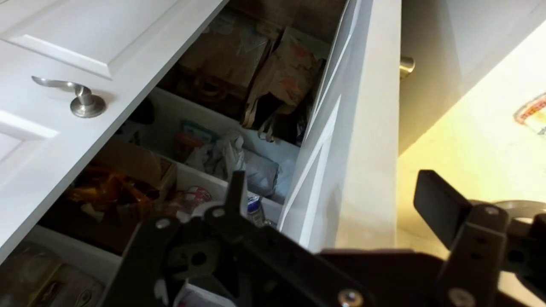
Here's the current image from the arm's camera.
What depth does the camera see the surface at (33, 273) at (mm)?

Approximately 867 millimeters

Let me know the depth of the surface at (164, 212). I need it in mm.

Approximately 995 millimeters

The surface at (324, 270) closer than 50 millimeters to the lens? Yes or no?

No

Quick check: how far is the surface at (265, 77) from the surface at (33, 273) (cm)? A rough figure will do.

Approximately 96 centimeters

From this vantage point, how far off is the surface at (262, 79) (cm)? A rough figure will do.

Approximately 123 centimeters

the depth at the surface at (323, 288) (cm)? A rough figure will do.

Approximately 7 centimeters

